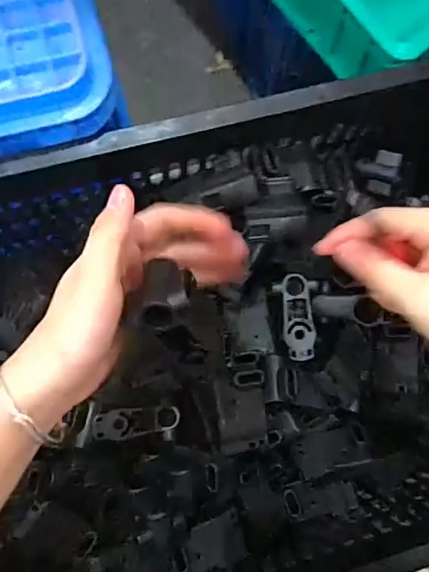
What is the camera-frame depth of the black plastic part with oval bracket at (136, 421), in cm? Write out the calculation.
Opposite edges: (91, 429), (180, 416)
Actual size parallel to the image plane ≈ 7.4 cm
Apparent size = √((180 − 91)² + (429 − 416)²) = 90 px
Focal length ≈ 470 px
Depth = focal length × actual size ÷ apparent size = 470 × 7.4 ÷ 90 = 38.6 cm
